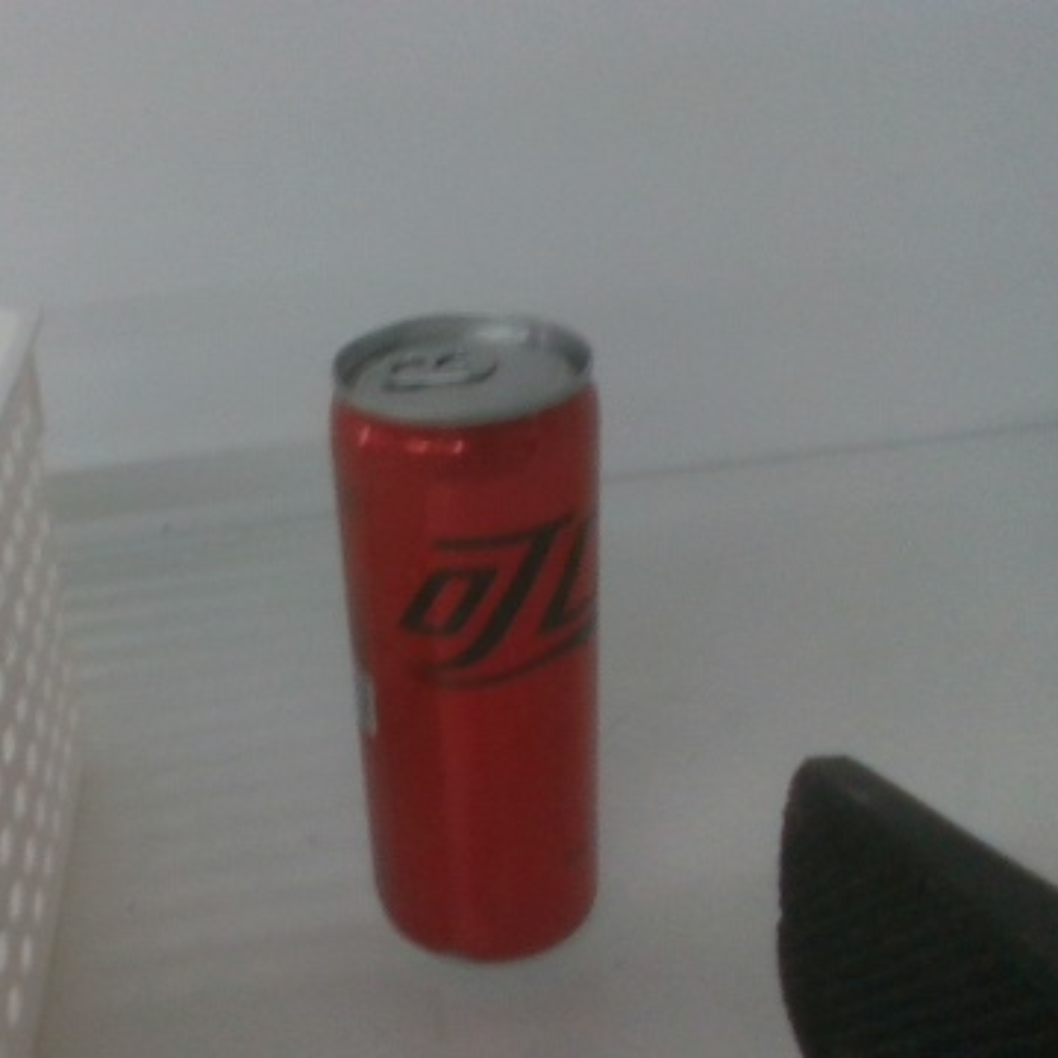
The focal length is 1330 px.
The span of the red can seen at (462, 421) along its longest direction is 15.1 centimeters.
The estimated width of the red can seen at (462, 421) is 5.1 centimeters.
